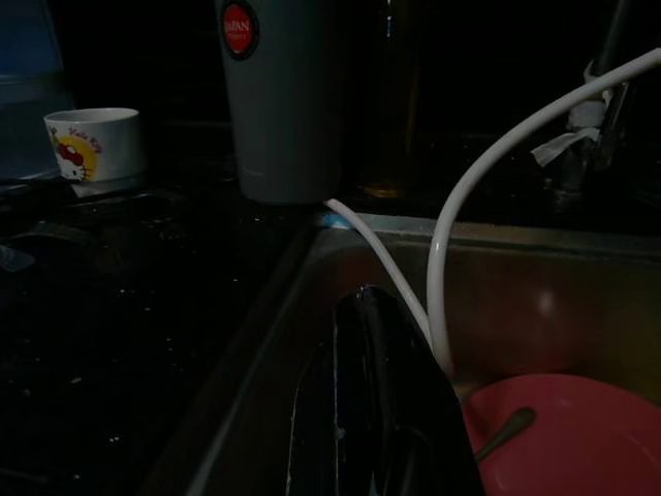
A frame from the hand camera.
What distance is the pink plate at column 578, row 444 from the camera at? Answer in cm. ~38.8 cm
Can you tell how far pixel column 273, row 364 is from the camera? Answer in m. ~0.294 m
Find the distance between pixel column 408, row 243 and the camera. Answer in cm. ~43.2 cm
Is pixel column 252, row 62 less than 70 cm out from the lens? yes
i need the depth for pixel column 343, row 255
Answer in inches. ~16.5 in
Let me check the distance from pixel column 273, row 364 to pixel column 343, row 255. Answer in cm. ~15.4 cm
